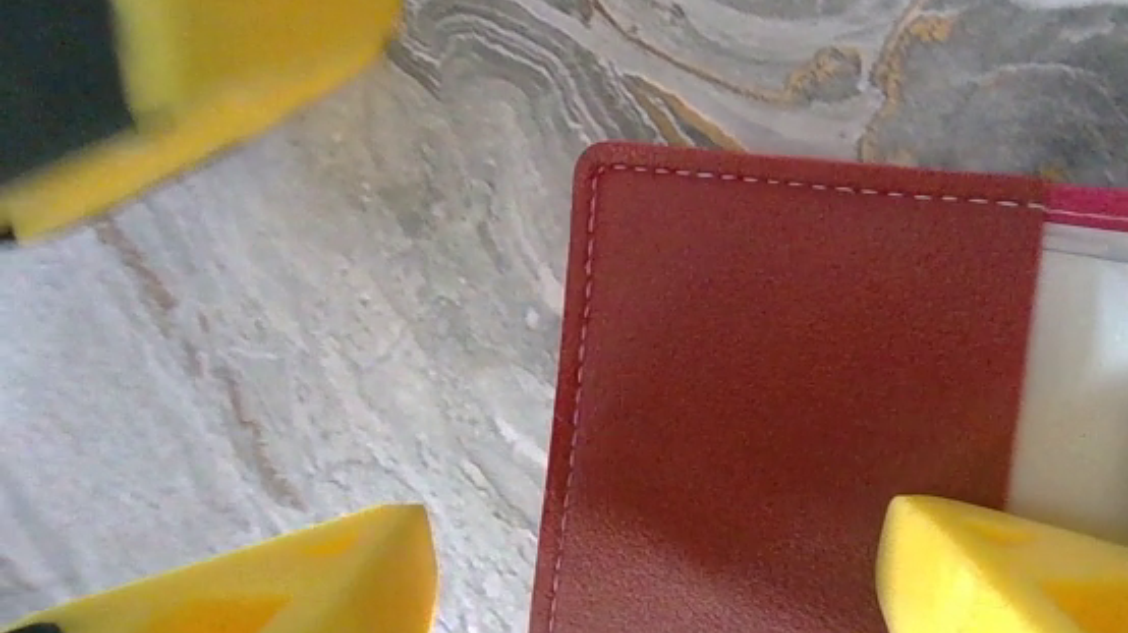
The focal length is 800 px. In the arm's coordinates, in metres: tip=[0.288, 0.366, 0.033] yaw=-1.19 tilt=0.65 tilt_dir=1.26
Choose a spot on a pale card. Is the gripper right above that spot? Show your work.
Pale card: pixel (1090, 399)
Where the gripper would land: (712, 501)
Error right in the picture ≈ 0.043 m
Error up in the picture ≈ 0.017 m
Picture right, in the arm's axes = (cos(yaw), sin(yaw)) = (cos(-1.19), sin(-1.19)) = (0.372, -0.928)
Picture up, in the arm's axes = (-sin(yaw), cos(yaw)) = (0.928, 0.372)
Move = error right * picture right + error up * picture up = 0.043 * (0.372, -0.928) + 0.017 * (0.928, 0.372) = (0.032, -0.034) m
Goal = tip + move = (0.288, 0.366) + (0.032, -0.034) = (0.320, 0.332) m
Length of the move = sqrt(0.032^2 + (-0.034)^2) = 0.047 m
Lined up (within 0.02 m)? 0.047 >= 0.02, so no
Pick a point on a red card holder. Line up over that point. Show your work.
Red card holder: pixel (797, 442)
Where the gripper would land: (712, 501)
Error right in the picture ≈ 0.012 m
Error up in the picture ≈ 0.008 m
Picture right, in the arm's axes = (cos(yaw), sin(yaw)) = (cos(-1.19), sin(-1.19)) = (0.372, -0.928)
Picture up, in the arm's axes = (-sin(yaw), cos(yaw)) = (0.928, 0.372)
Move = error right * picture right + error up * picture up = 0.012 * (0.372, -0.928) + 0.008 * (0.928, 0.372) = (0.012, -0.008) m
Goal = tip + move = (0.288, 0.366) + (0.012, -0.008) = (0.300, 0.358) m
Length of the move = sqrt(0.012^2 + (-0.008)^2) = 0.014 m
Lined up before moving (within 0.02 m)? 0.014 < 0.02, so yes
